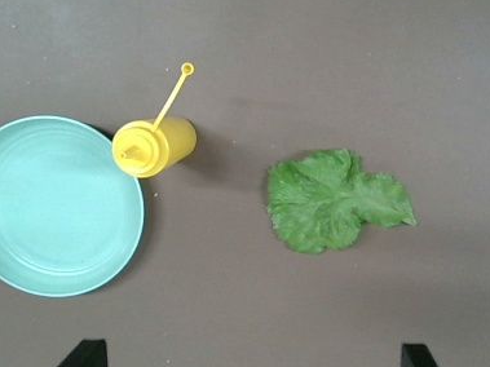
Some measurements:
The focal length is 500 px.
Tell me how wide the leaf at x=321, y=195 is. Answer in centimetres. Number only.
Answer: 14.4
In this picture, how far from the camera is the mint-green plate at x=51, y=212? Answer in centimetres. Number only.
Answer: 55.5
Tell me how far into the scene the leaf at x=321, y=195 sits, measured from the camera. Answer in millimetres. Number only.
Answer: 554
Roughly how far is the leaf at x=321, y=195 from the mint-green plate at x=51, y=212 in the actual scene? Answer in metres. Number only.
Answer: 0.301
